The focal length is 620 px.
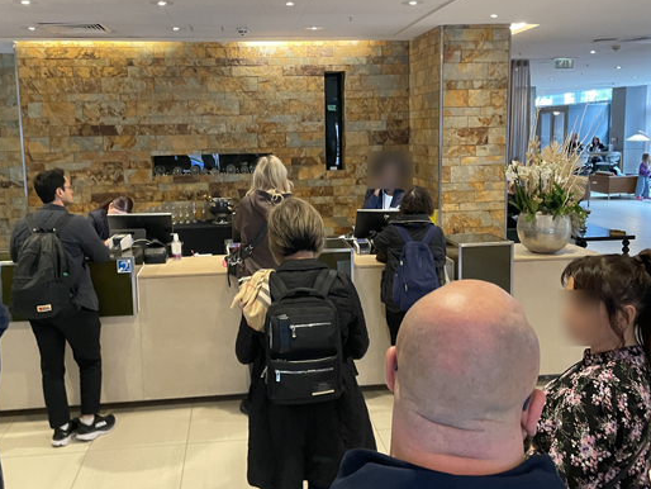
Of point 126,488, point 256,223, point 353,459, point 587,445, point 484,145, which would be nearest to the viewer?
point 353,459

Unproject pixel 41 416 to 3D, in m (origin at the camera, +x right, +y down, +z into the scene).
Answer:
(-1.92, 1.16, 4.19)

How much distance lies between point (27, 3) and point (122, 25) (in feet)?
4.63

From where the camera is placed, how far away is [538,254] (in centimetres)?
460

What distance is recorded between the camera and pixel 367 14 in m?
6.33

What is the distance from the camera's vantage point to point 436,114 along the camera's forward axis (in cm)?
752

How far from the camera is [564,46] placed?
374 inches

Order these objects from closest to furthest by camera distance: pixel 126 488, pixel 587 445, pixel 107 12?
pixel 587 445
pixel 126 488
pixel 107 12

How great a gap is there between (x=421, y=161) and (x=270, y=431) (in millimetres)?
6339

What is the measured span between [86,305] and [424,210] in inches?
86.0

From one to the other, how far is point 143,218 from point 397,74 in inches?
198

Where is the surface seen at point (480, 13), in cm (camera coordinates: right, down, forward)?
(161, -240, 644)

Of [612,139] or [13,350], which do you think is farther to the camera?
[612,139]

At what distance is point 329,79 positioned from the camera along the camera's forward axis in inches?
341

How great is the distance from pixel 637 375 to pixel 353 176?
7.32m

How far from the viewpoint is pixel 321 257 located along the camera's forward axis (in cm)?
413

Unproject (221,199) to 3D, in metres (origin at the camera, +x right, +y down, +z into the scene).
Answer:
(-1.39, -0.60, 8.21)

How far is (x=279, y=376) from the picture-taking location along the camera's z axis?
2.19 metres

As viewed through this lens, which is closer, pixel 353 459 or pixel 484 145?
pixel 353 459

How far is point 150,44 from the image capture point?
811 centimetres

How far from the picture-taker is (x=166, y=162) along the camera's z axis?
8.51 meters

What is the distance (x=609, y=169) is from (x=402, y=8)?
17.1 m

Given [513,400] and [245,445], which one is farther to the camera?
[245,445]
